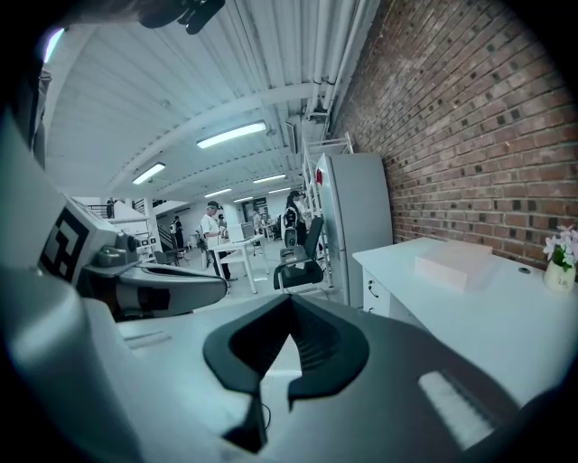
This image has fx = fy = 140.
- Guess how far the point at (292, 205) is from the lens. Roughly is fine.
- It's roughly 2.8 m from the lens.
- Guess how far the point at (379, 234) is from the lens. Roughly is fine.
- It's roughly 1.1 m from the lens.
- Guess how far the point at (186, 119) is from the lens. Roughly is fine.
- It's roughly 1.5 m from the lens.
